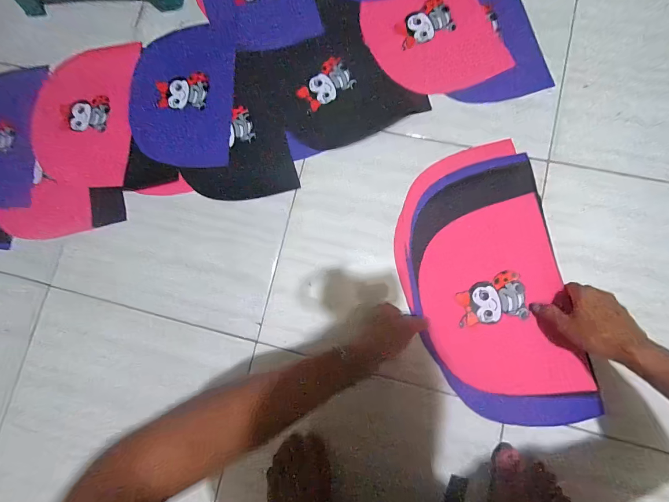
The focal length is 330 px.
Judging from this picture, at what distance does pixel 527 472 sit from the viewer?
471mm

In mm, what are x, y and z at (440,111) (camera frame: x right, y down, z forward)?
(184, -242, 566)

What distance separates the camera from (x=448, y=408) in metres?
0.51

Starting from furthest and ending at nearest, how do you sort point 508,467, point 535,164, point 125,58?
point 125,58 > point 535,164 > point 508,467

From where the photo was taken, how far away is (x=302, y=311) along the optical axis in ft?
1.79

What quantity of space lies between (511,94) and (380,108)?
0.731ft

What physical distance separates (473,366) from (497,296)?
115 millimetres

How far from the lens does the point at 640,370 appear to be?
42.5cm

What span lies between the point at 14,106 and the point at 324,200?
2.192 ft

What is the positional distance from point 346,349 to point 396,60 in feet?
1.66

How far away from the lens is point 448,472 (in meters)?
0.48

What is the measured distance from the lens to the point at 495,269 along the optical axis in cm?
50.7

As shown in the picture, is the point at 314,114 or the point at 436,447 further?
the point at 314,114

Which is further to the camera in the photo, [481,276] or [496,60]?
[496,60]

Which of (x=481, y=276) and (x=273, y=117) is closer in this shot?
(x=481, y=276)

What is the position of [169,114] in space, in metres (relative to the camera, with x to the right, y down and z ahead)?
(-0.301, -0.250, 0.597)

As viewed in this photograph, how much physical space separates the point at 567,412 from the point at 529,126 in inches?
17.54

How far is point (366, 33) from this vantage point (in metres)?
0.59

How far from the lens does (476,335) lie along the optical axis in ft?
1.67

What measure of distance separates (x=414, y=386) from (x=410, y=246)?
0.727 feet

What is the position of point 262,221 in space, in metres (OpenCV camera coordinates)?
(-0.124, -0.050, 0.562)

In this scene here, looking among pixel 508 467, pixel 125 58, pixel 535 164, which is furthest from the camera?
pixel 125 58

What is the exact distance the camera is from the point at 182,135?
1.931ft
